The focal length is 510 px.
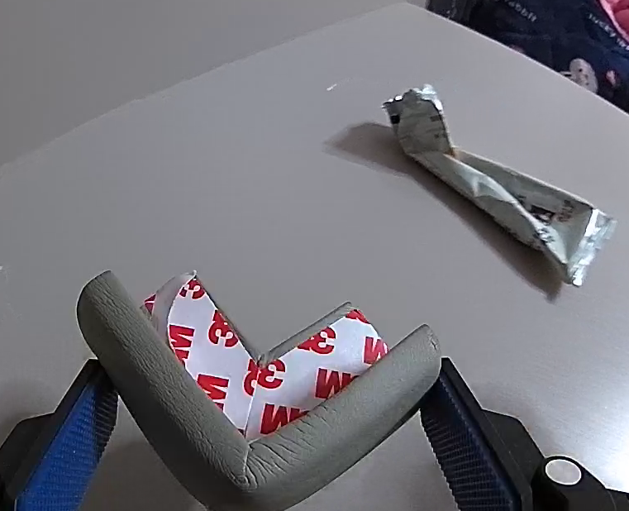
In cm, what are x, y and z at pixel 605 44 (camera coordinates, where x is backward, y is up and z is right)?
(-48.7, 24.1, 34.2)

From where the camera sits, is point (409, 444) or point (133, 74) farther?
point (133, 74)

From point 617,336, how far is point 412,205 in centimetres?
12.3

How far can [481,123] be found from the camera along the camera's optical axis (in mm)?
319

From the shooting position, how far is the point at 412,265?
227 mm

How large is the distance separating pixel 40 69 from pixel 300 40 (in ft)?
0.676

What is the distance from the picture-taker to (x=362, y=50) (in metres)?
0.369

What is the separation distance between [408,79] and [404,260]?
0.175 meters

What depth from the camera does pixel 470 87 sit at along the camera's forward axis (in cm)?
35.2

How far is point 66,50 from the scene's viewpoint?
0.752 ft

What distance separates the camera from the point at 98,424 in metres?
0.098

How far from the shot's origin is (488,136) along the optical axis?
310mm

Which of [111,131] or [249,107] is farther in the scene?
[249,107]

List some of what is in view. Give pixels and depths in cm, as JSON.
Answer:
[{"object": "grey corner guard", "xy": [259, 427], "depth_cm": 9.9}, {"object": "crumpled wrapper", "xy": [499, 183], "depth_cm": 26.2}, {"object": "grey table", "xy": [119, 187], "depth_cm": 23.8}]

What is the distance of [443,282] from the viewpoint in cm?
22.3

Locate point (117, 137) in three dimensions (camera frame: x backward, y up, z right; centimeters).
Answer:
(-26.4, 6.6, -10.8)

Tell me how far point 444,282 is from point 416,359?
0.123 meters

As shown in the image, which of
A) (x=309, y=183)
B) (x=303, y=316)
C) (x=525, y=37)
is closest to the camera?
(x=303, y=316)
